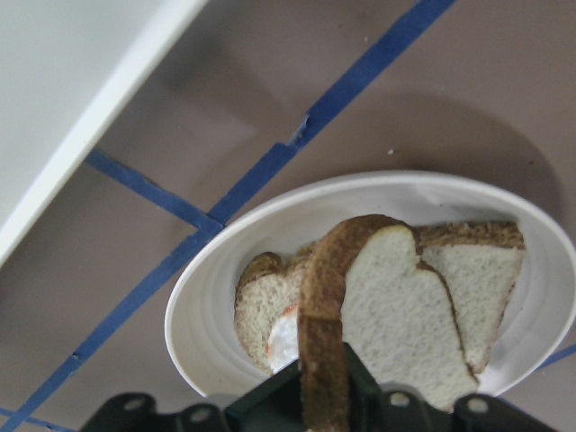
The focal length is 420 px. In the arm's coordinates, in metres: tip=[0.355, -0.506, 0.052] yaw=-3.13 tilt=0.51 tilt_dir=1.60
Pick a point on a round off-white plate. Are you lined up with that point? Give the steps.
Round off-white plate: pixel (209, 355)
Going straight down, the gripper lands at: (311, 260)
Offset right in the image ≈ -0.057 m
Offset up in the image ≈ -0.055 m
Image right, in the arm's axes = (cos(yaw), sin(yaw)) = (cos(-3.13), sin(-3.13)) = (-1.000, -0.012)
Image up, in the arm's axes = (-sin(yaw), cos(yaw)) = (0.012, -1.000)
Move = offset right × image right + offset up × image up = -0.057 × (-1.000, -0.012) + (-0.055) × (0.012, -1.000) = (0.056, 0.056) m
Goal = tip + move = (0.355, -0.506) + (0.056, 0.056) = (0.411, -0.450) m
Distance to move = √(0.056² + 0.056²) = 0.079 m
Lined up (within 0.02 m)? 0.079 ≥ 0.02, so no
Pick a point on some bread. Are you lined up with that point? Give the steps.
Bread: pixel (479, 256)
Going straight down, the gripper lands at: (311, 260)
Offset right in the image ≈ 0.071 m
Offset up in the image ≈ 0.018 m
Image right, in the arm's axes = (cos(yaw), sin(yaw)) = (cos(-3.13), sin(-3.13)) = (-1.000, -0.012)
Image up, in the arm's axes = (-sin(yaw), cos(yaw)) = (0.012, -1.000)
Move = offset right × image right + offset up × image up = 0.071 × (-1.000, -0.012) + 0.018 × (0.012, -1.000) = (-0.071, -0.019) m
Goal = tip + move = (0.355, -0.506) + (-0.071, -0.019) = (0.284, -0.525) m
Distance to move = √((-0.071)² + (-0.019)²) = 0.073 m
Lined up (within 0.02 m)? 0.073 ≥ 0.02, so no
